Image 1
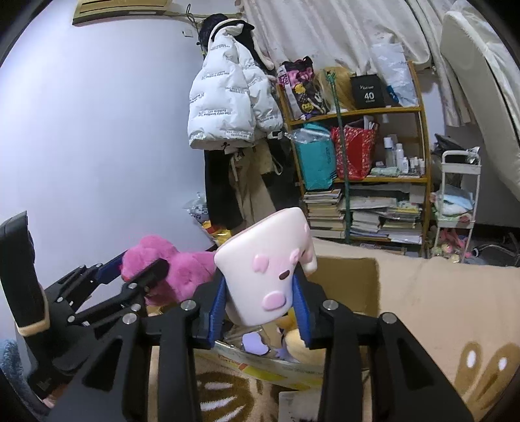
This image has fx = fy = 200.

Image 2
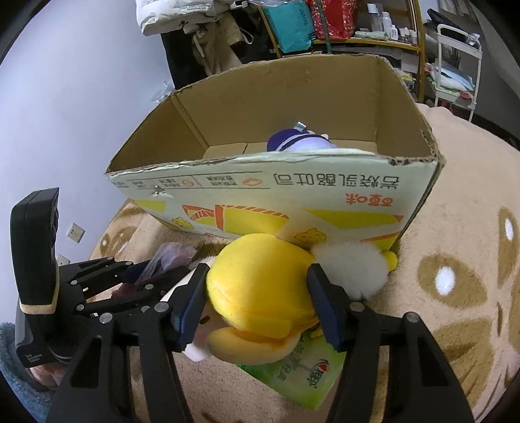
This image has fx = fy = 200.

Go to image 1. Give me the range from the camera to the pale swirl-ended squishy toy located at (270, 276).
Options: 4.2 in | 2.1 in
4.2 in
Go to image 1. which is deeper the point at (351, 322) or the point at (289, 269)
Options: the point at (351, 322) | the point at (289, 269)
the point at (289, 269)
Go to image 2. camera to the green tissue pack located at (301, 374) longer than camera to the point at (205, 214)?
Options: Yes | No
No
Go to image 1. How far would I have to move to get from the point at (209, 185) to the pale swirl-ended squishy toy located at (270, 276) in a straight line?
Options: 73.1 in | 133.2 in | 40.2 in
40.2 in
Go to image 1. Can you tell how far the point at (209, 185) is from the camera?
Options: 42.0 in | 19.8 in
42.0 in
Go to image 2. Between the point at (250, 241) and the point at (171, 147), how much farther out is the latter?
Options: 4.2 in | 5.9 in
4.2 in
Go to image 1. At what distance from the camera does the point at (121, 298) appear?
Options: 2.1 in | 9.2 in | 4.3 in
4.3 in
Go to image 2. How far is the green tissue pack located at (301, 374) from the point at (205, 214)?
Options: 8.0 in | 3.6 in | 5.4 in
5.4 in
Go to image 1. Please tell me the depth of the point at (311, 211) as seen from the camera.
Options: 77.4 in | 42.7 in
42.7 in
